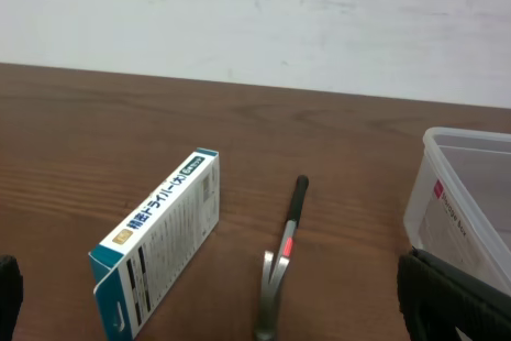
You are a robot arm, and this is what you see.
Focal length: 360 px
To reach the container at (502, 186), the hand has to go right.
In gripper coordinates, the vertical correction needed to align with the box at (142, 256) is 3.6 inches down.
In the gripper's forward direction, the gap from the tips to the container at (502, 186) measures 7.6 inches.
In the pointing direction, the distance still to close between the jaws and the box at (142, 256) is 4.0 inches.
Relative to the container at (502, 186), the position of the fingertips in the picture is lower.
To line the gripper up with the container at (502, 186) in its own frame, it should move 9.8 inches right and 3.9 inches down.
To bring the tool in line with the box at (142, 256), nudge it left.
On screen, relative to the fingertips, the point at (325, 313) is lower.
